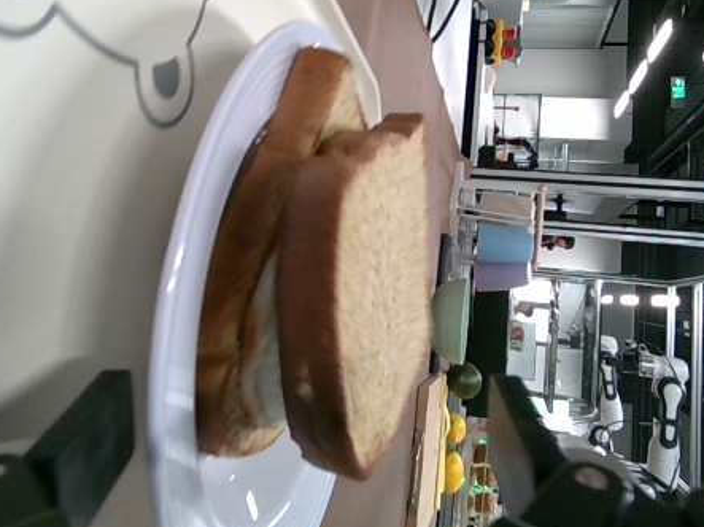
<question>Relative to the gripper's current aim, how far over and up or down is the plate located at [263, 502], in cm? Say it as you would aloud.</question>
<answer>left by two centimetres, down by seven centimetres</answer>
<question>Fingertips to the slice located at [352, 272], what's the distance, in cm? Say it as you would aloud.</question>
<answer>four centimetres</answer>
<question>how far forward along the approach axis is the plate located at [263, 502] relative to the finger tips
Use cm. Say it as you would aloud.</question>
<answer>seven centimetres</answer>
